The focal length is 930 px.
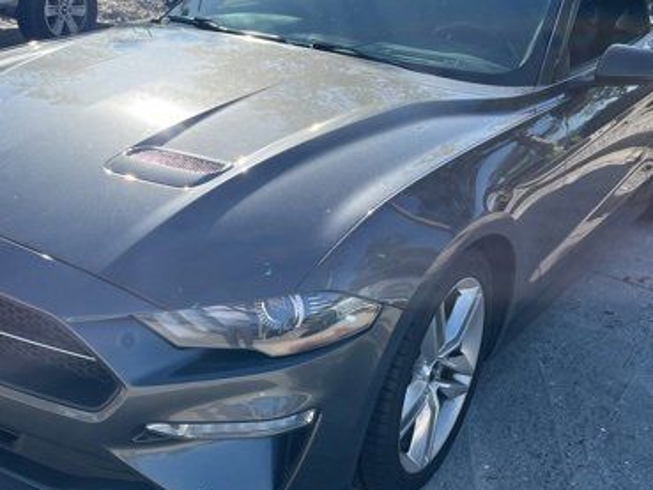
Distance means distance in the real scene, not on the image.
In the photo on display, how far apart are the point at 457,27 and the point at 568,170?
2.30ft

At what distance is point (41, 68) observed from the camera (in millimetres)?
3265

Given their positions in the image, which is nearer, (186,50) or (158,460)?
(158,460)

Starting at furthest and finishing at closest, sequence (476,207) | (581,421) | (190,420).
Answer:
(581,421) > (476,207) > (190,420)

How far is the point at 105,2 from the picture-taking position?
11.1 m

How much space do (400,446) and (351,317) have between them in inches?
24.0

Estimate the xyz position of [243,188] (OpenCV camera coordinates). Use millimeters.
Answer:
(-221, -150, 2464)

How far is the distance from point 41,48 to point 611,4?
103 inches

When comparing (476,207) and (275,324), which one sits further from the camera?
(476,207)

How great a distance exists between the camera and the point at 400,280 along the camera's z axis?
248 cm

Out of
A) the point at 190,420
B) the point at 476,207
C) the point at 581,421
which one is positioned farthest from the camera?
the point at 581,421

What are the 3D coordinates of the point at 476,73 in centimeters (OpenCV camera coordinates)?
(55, -63, 347)

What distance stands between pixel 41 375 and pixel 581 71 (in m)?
2.51

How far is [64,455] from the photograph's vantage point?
88.2 inches

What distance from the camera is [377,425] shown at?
2591 mm

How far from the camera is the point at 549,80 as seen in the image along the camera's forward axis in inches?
138

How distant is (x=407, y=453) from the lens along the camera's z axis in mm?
2837

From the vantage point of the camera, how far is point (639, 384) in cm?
384

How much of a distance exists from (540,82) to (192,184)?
1.58 meters

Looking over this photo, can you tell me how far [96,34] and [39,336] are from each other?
206cm

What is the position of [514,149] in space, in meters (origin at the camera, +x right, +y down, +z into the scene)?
(0.62, -0.32, 3.13)

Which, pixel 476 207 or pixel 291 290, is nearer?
pixel 291 290

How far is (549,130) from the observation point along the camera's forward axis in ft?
11.2
